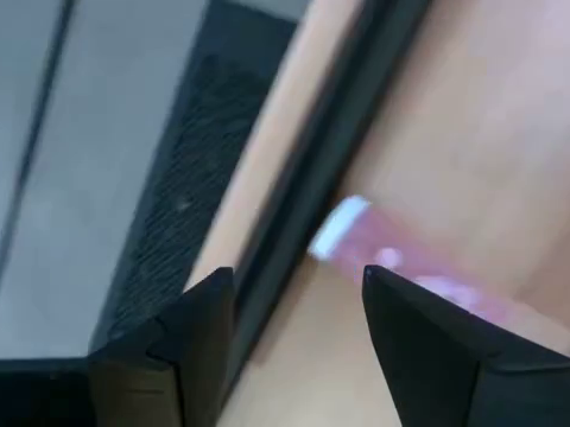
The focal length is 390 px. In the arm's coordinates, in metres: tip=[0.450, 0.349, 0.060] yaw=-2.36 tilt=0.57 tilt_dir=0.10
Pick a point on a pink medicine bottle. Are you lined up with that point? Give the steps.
Pink medicine bottle: pixel (378, 252)
Where the gripper would land: (345, 263)
Error right in the picture ≈ 0.012 m
Error up in the picture ≈ 0.005 m
Picture right, in the arm's axes = (cos(yaw), sin(yaw)) = (cos(-2.36), sin(-2.36)) = (-0.710, -0.704)
Picture up, in the arm's axes = (-sin(yaw), cos(yaw)) = (0.704, -0.710)
Move = error right * picture right + error up * picture up = 0.012 * (-0.710, -0.704) + 0.005 * (0.704, -0.710) = (-0.005, -0.012) m
Target = tip + move = (0.450, 0.349) + (-0.005, -0.012) = (0.445, 0.337) m
Distance to move = sqrt((-0.005)^2 + (-0.012)^2) = 0.013 m
Lined up (within 0.02 m)? 0.013 < 0.02, so yes
